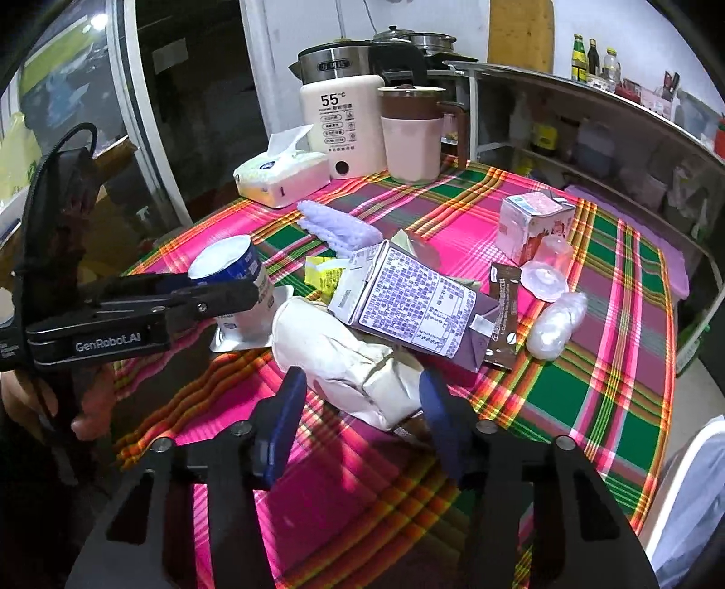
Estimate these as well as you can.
Locate a crumpled white paper bag and estimate the distance from the camera (mm). (Use none if it's out of view.)
Answer: (x=344, y=358), 120 millimeters
Where in the image do you see a pink carton, and how far from the camera (in mm)? (Use none if it's out of view.)
Answer: (x=529, y=222), 180 millimeters
How distant is pixel (x=212, y=311) from pixel (x=254, y=165)? Roughly is fine.
Answer: 303 millimeters
is the flattened purple-printed carton more distant from the lens than pixel (x=423, y=110)
True or false? (Use none if it's out of view.)
Answer: false
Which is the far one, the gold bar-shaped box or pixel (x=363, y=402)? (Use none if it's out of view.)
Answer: none
What is the depth separation between pixel (x=340, y=226) and pixel (x=505, y=143), the farther of the two? Roughly is fine.
Answer: 643 millimeters
